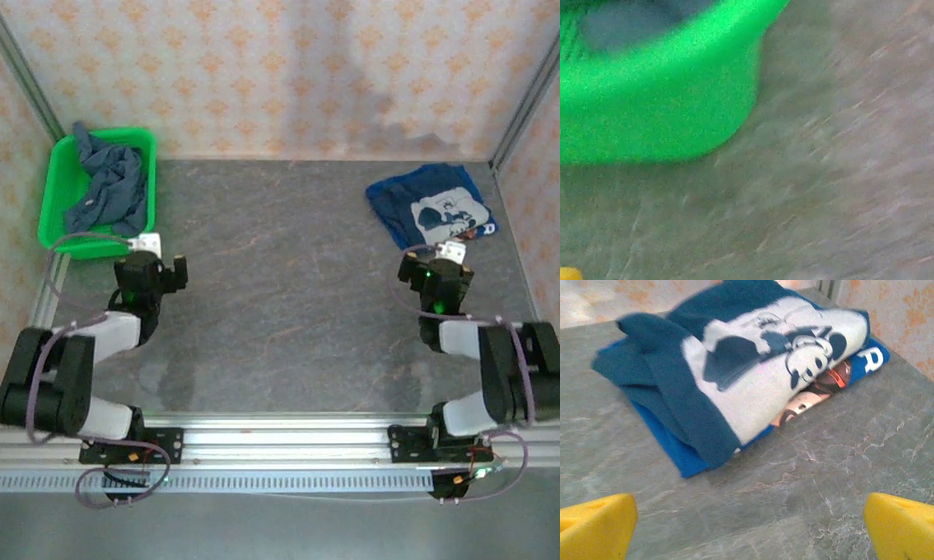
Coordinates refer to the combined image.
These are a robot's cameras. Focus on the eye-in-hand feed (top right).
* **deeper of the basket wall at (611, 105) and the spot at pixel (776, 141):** the spot at pixel (776, 141)
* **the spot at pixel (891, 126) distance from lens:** 0.203 m
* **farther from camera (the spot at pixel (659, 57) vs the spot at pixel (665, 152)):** the spot at pixel (665, 152)
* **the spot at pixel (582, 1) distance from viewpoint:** 0.270 m
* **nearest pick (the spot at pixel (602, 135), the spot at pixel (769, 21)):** the spot at pixel (769, 21)
